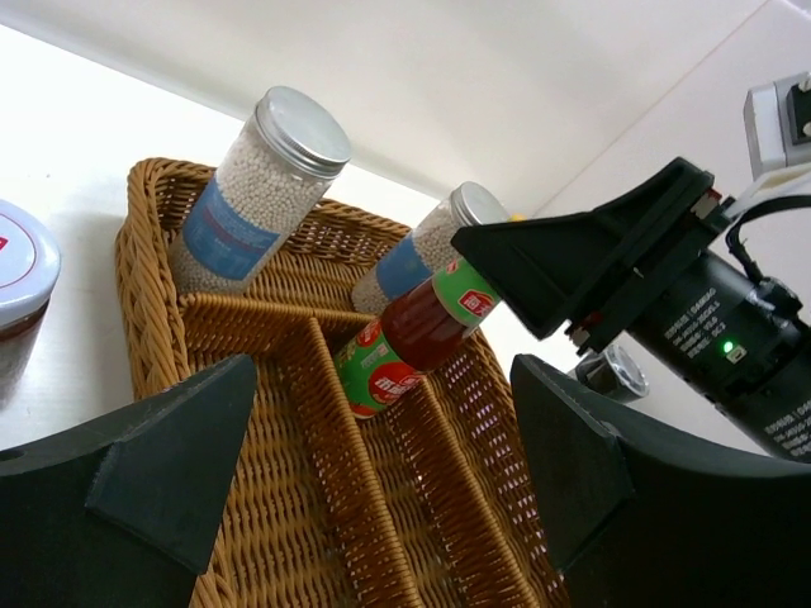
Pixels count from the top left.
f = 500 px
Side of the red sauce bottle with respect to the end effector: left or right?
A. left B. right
B. right
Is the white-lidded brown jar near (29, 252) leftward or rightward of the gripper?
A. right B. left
B. left
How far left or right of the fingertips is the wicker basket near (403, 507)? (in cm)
right by 1.0 cm
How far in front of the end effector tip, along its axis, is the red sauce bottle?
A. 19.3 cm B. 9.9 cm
B. 9.9 cm
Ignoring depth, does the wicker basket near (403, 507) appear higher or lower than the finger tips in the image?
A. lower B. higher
A. lower
